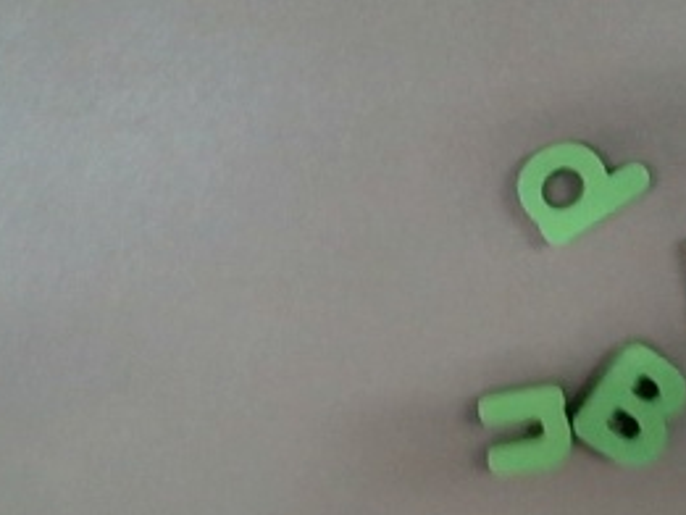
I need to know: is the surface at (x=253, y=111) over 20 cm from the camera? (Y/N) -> Y.
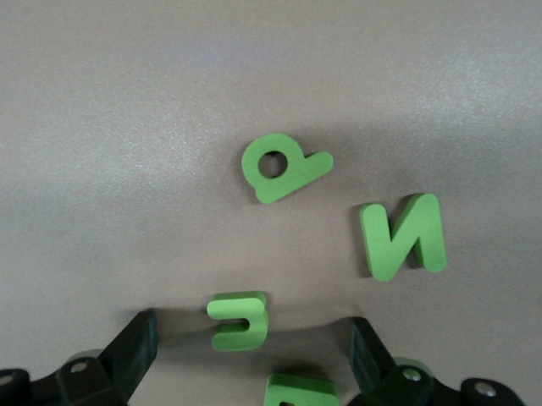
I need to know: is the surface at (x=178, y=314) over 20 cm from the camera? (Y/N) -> N.
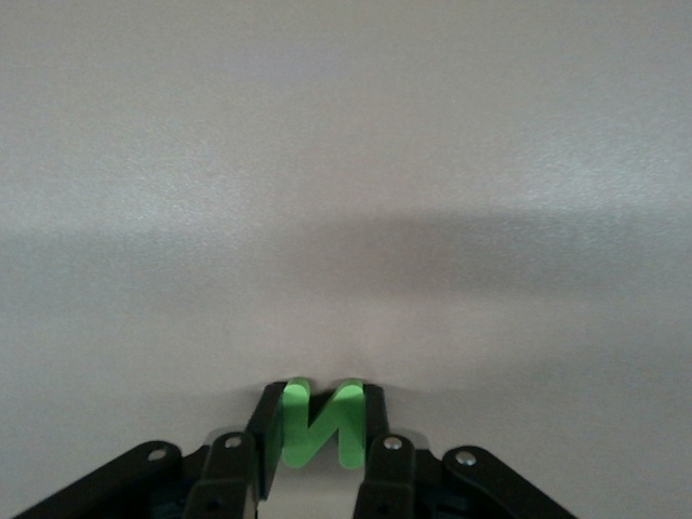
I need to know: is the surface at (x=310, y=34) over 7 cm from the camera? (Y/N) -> Y.
